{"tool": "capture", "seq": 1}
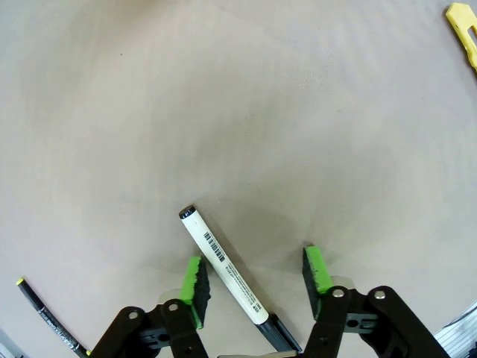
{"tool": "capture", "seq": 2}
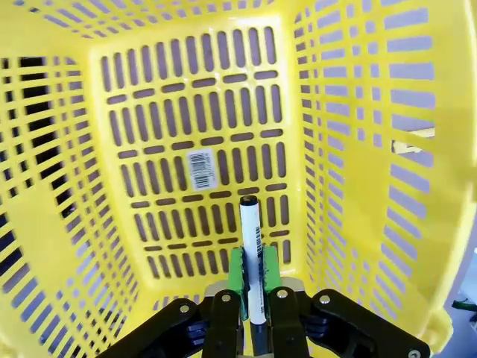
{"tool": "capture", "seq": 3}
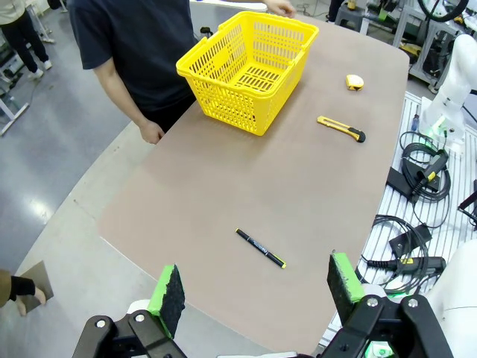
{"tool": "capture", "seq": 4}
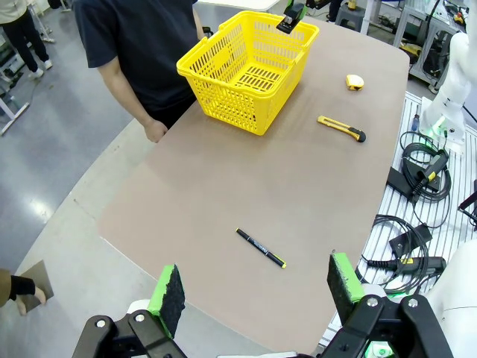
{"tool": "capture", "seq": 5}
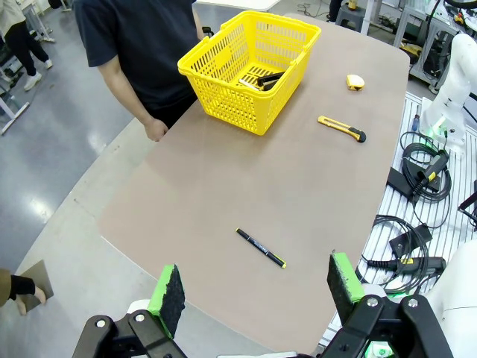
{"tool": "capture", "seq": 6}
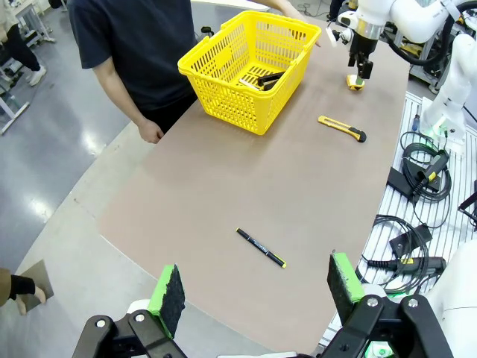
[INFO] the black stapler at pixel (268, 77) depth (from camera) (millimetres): 774
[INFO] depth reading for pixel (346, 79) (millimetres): 810
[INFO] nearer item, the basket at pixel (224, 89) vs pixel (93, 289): basket at pixel (224, 89)
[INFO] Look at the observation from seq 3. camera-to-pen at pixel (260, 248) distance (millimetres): 564
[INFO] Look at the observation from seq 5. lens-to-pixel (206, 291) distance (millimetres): 530
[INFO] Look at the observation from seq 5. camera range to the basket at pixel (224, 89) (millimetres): 585
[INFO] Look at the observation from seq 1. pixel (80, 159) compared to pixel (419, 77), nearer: pixel (419, 77)
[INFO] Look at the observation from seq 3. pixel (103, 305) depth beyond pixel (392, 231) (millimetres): 608
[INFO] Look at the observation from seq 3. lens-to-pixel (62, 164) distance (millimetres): 1867
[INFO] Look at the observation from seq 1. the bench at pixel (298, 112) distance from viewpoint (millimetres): 128
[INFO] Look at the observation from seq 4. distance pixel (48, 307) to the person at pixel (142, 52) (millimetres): 1620
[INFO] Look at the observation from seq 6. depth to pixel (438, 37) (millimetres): 1862
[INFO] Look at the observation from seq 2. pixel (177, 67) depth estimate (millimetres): 219
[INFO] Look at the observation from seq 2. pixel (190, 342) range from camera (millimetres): 94
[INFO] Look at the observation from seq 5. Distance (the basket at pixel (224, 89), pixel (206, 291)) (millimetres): 442
